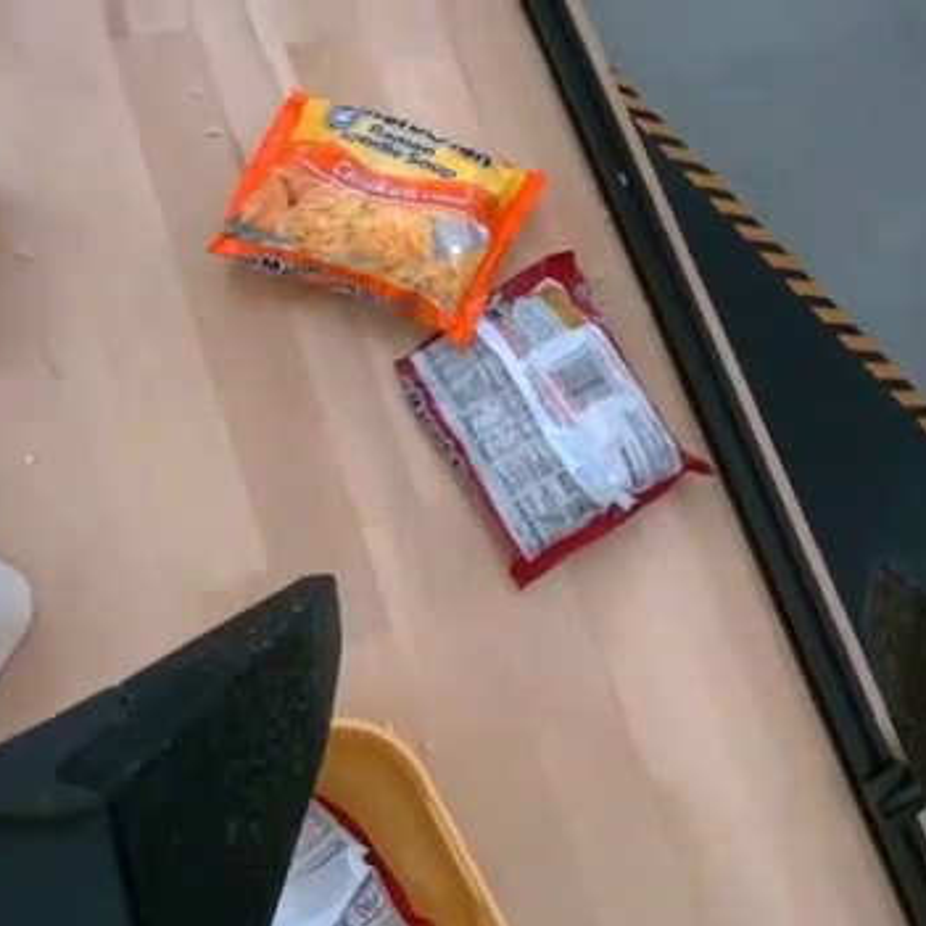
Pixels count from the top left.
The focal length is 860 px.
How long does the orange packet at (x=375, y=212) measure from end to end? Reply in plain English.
That's around 5.6 in.
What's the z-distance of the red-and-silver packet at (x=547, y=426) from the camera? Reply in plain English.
16.7 in or so.
